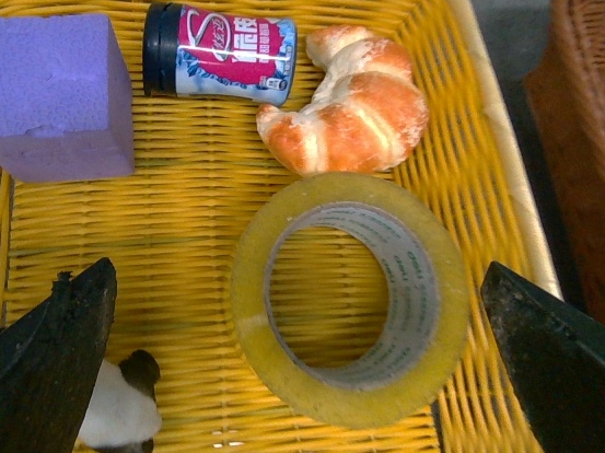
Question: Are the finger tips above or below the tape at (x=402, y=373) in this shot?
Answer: Above

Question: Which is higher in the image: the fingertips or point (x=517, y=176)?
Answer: Point (x=517, y=176)

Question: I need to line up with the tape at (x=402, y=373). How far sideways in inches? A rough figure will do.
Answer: Right: 2 in

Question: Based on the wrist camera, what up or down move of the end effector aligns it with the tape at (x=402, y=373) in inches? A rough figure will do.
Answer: Down: 4 in

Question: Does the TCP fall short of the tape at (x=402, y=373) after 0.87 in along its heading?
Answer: Yes

